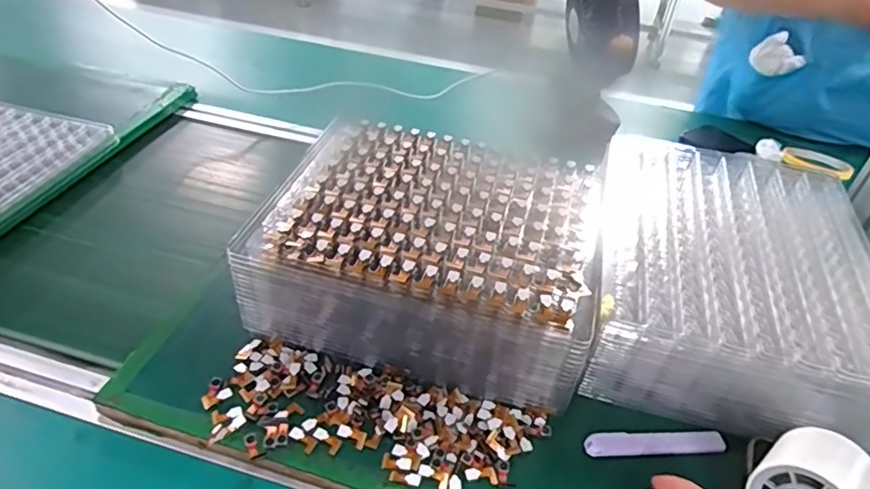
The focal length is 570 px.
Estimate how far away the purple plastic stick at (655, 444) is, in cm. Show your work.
Endpoints: (582, 445), (726, 443)
Real size ≈ 11.2 cm
Apparent size = √((726 − 582)² + (445 − 443)²) = 144 px
Distance = focal length × real size ÷ apparent size = 570 × 11.2 ÷ 144 = 44.3 cm
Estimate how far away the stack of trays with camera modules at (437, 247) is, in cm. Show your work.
Endpoints: (227, 247), (597, 320)
Real size ≈ 34.7 cm
Apparent size = √((597 − 227)² + (320 − 247)²) = 377 px
Distance = focal length × real size ÷ apparent size = 570 × 34.7 ÷ 377 = 52.5 cm
